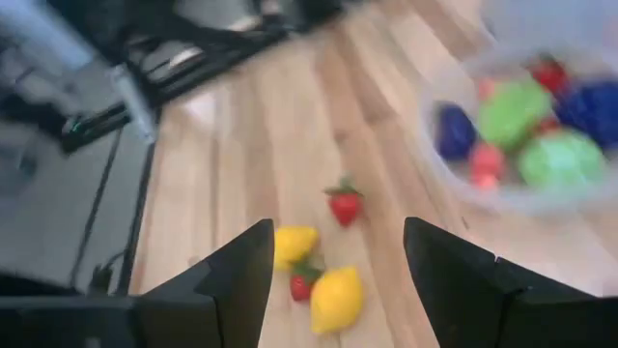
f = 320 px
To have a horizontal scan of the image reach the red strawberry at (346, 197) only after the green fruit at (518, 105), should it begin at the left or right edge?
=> right
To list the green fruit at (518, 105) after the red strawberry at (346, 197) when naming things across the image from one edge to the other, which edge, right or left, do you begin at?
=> left
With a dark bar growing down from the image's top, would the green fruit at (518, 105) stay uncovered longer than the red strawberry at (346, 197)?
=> no
